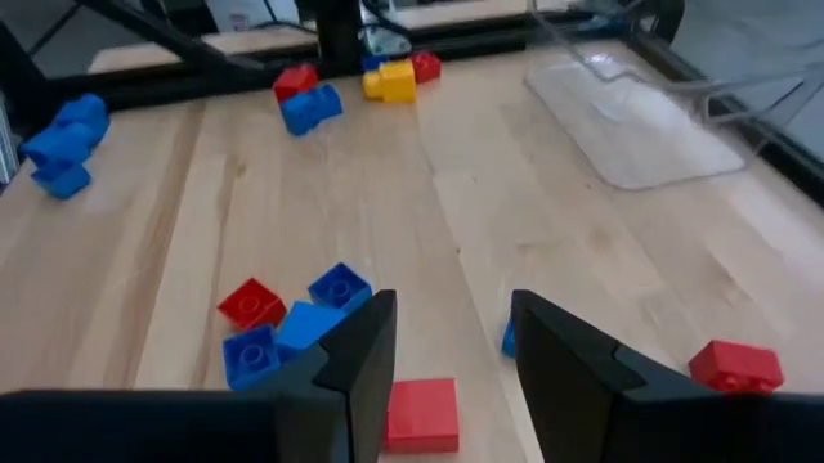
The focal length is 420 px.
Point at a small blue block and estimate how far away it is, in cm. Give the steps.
Pixel: (250, 351)
Endpoints: (224, 362), (276, 354)
Apparent size = √((276 − 224)² + (362 − 354)²) = 53 px
Physical size ≈ 3.1 cm
Depth = focal length × physical size ÷ apparent size = 420 × 3.1 ÷ 53 = 24.6 cm
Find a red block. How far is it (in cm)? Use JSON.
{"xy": [734, 367], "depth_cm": 22.6}
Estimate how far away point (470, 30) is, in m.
0.565
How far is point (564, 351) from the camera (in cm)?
7.4
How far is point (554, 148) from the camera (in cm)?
41.0
